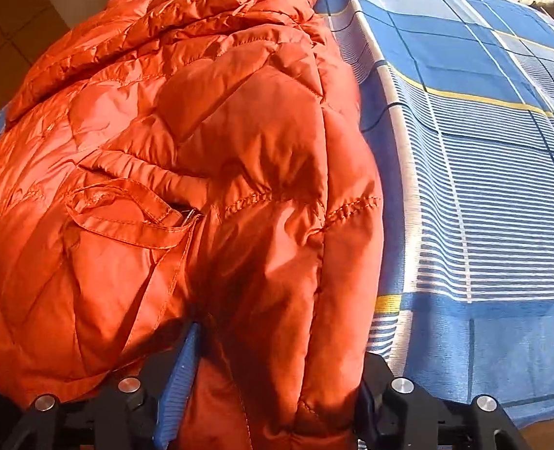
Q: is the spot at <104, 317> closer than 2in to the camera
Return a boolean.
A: false
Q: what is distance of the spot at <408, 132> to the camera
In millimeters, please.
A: around 148mm
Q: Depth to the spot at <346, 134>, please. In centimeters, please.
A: around 11.5cm
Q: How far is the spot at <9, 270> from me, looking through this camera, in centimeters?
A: around 12.4cm
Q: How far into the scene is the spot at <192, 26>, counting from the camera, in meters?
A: around 0.224m
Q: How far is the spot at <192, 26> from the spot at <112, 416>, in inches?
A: around 11.4in
